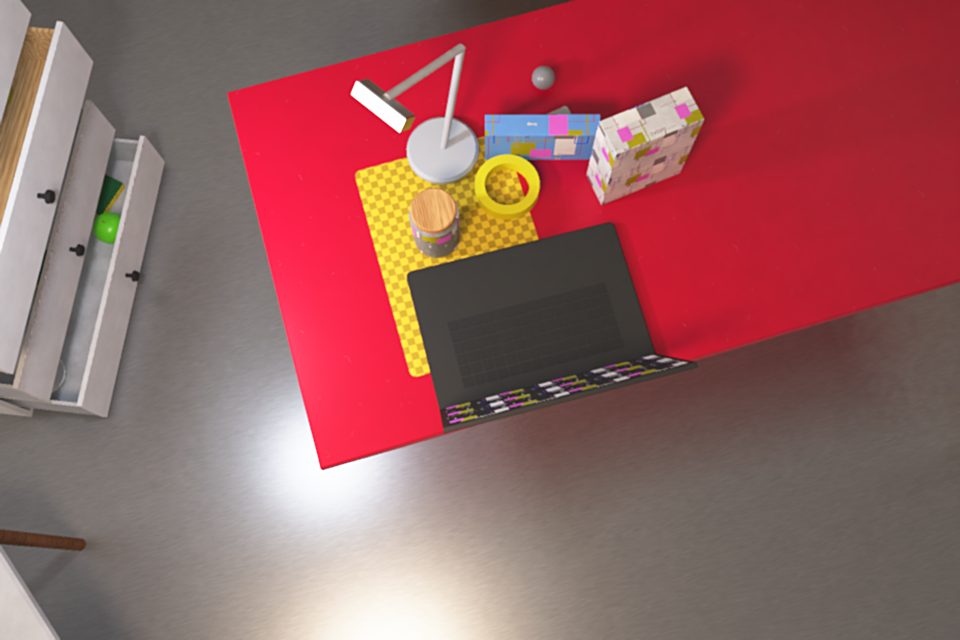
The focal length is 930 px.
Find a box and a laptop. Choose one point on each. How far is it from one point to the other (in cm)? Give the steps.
Box: at (541, 136), depth: about 150.6 cm
Laptop: at (533, 327), depth: about 149.5 cm
Gap in the image plane: about 30.9 cm
Depth gap = 150.6 - 149.5 = 1.1 cm
Straight-line distance = sqrt(gap in the image plane^2 + depth gap^2) = sqrt(30.9^2 + 1.1^2) = 30.9 cm
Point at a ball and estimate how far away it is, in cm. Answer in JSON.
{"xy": [543, 77], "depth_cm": 159.1}
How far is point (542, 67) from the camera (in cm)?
159.6
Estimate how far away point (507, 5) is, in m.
2.52
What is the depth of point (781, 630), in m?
2.08
